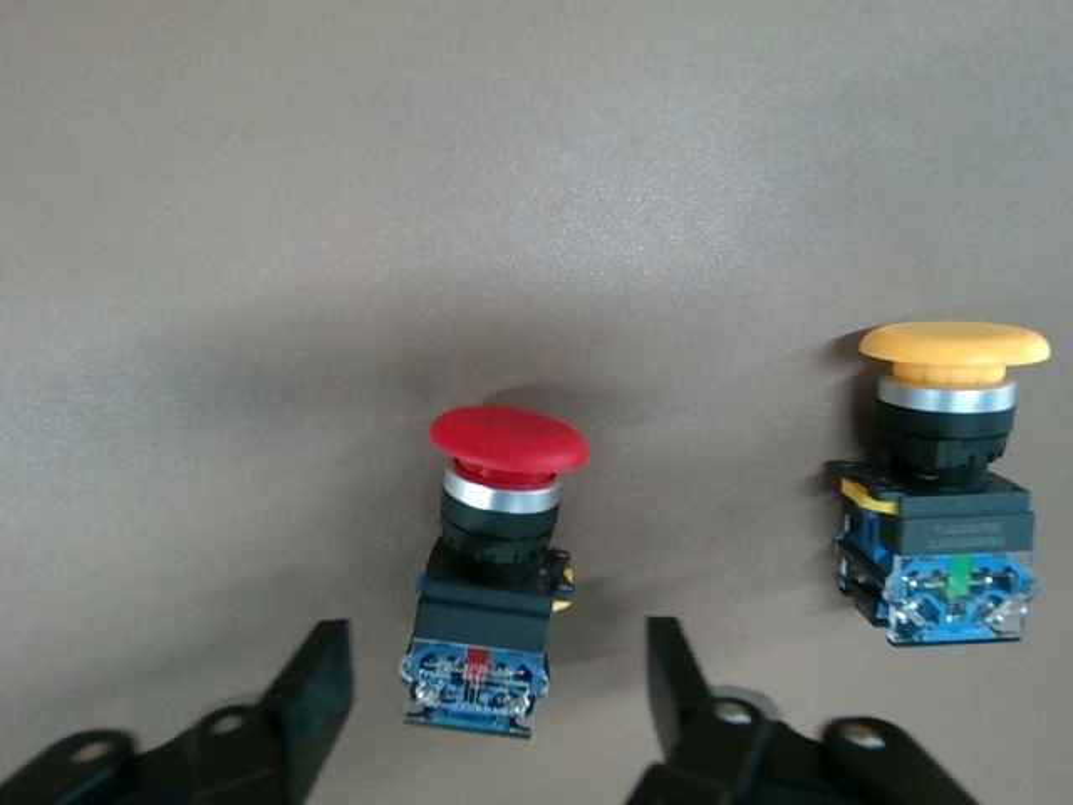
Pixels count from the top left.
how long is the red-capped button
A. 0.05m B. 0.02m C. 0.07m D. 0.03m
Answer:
D. 0.03m
